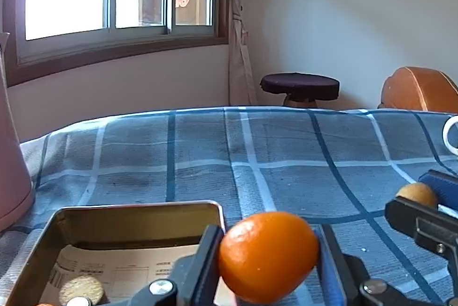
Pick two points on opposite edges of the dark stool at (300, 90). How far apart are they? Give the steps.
Real span ≈ 56.6 cm
Edges: (262, 88), (339, 92)
Span in pixels = √((339 − 262)² + (92 − 88)²) = 77 px
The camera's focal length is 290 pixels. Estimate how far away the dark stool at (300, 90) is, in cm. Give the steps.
Distance from the camera = focal length × real span / span in pixels = 290 × 56.6 / 77 = 213.2 cm
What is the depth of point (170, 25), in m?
1.608
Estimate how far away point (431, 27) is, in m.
1.960
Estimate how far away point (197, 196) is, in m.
0.306
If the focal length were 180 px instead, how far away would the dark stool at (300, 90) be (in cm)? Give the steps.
Distance from the camera = focal length × real span / span in pixels = 180 × 56.6 / 77 = 132.3 cm
